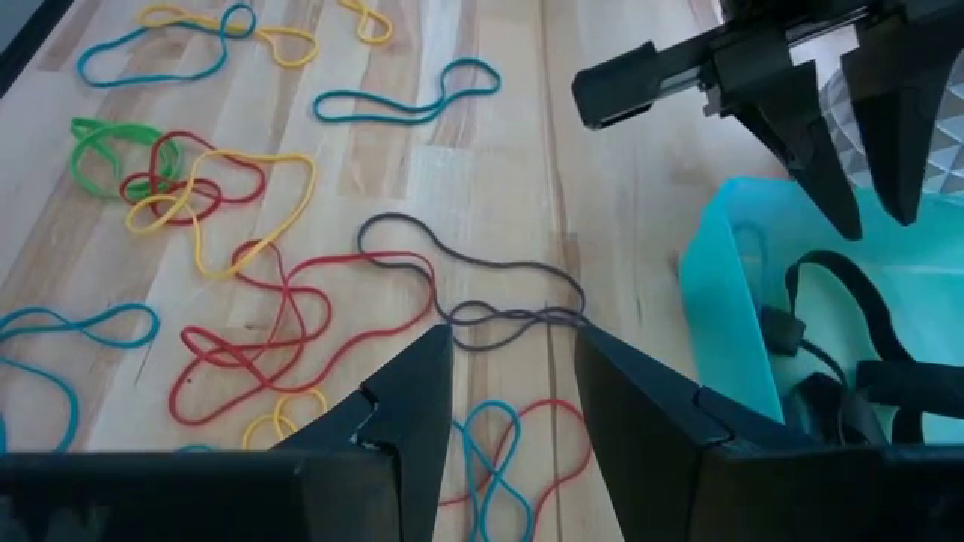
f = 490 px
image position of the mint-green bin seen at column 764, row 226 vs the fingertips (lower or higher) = higher
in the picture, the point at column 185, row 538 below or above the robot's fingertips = below
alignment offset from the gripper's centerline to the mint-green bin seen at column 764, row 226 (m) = 0.157 to the right, then 0.022 down
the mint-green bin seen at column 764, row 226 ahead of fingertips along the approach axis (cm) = 18.2
